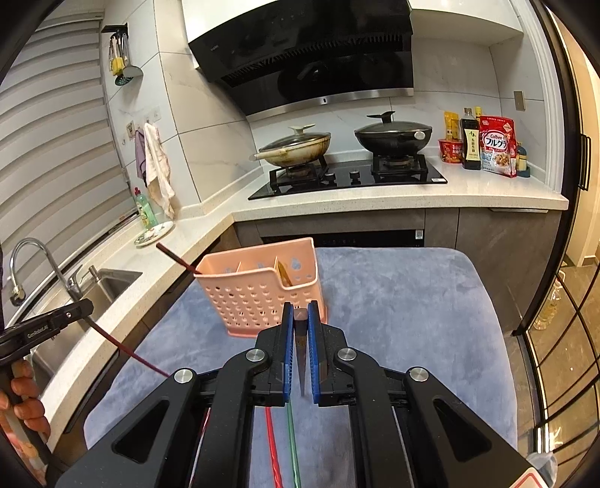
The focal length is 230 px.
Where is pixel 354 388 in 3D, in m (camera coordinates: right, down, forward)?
(0.017, 0.044, 0.064)

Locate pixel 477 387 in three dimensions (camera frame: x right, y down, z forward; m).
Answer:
(0.243, 0.186, 0.208)

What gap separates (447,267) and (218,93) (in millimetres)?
1197

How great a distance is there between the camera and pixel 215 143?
933 mm

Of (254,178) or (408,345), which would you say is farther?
(254,178)

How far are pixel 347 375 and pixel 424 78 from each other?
130.6cm

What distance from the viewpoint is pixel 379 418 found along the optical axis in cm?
4.9

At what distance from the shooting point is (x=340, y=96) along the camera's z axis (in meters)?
0.936

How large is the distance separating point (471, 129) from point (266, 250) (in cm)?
94.2

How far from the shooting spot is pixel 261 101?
1011 millimetres

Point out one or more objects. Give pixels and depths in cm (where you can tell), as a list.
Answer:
- mat [394, 300]: 39.3 cm
- dark brown chopstick [300, 349]

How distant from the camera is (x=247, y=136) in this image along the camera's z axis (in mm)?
1178

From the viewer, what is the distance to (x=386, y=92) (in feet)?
2.845

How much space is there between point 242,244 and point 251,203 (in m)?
0.170

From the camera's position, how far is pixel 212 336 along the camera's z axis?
16.05 inches

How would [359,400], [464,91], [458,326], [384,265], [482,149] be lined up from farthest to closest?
[464,91], [482,149], [384,265], [458,326], [359,400]

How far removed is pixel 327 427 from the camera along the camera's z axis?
0.235 meters
